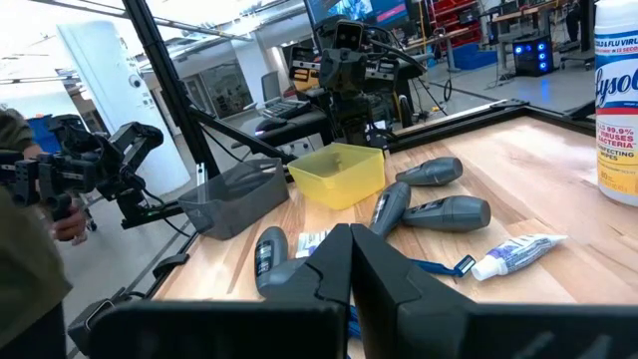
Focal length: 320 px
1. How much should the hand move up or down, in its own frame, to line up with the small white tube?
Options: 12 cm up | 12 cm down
12 cm down
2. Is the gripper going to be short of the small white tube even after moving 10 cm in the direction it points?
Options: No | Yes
Yes
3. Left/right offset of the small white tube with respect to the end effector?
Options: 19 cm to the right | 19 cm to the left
19 cm to the right
